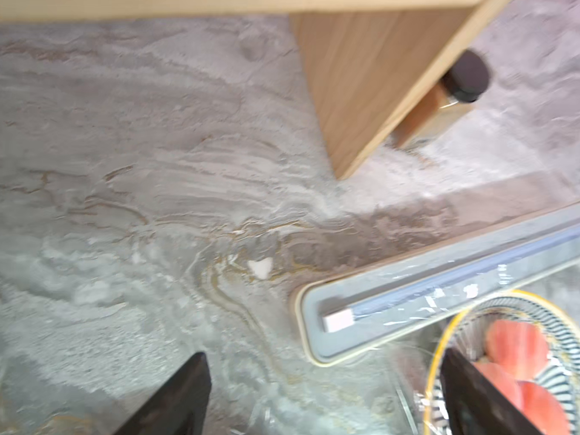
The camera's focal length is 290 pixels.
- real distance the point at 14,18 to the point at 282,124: 9.4 inches
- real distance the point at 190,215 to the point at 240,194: 1.9 inches
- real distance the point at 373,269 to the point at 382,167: 5.2 inches
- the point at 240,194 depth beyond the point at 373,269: 2.5 inches
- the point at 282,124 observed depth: 11.9 inches
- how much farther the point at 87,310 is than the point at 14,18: 6.7 inches
